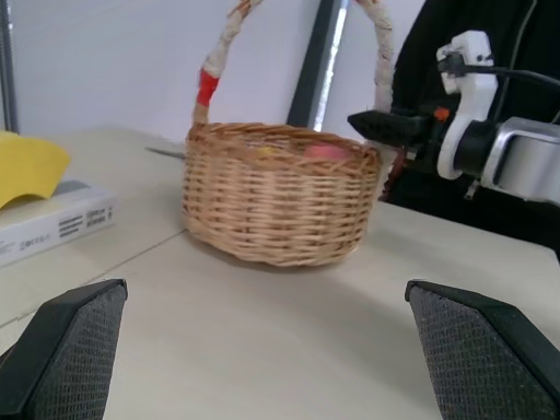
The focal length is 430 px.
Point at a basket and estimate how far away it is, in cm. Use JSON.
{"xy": [278, 202], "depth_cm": 37.0}
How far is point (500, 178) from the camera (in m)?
0.34
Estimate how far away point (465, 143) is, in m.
0.35
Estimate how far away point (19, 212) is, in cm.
37.3
